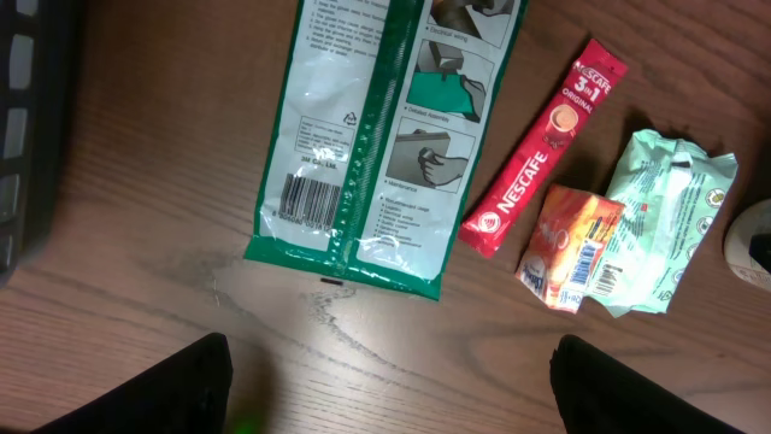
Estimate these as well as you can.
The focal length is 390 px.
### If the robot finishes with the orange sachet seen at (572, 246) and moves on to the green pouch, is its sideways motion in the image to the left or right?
left

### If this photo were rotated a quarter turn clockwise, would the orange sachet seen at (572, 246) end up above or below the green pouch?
below

